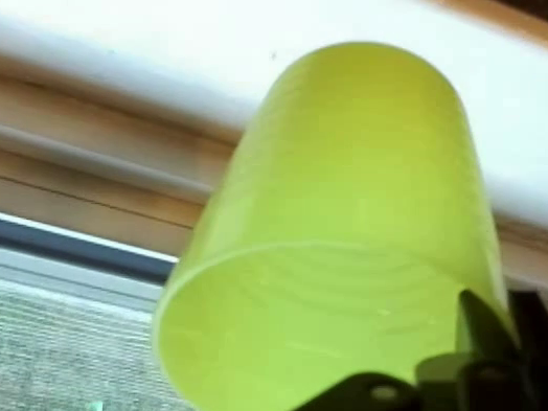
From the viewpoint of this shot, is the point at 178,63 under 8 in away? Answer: no
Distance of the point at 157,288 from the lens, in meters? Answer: Looks like 0.322 m.
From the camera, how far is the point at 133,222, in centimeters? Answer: The depth is 30.8 cm.
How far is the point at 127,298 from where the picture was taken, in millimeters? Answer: It's 327 mm away.
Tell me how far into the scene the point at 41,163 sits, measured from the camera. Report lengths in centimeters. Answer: Roughly 30.8 cm.
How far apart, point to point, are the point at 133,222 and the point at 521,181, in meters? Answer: 0.158 m
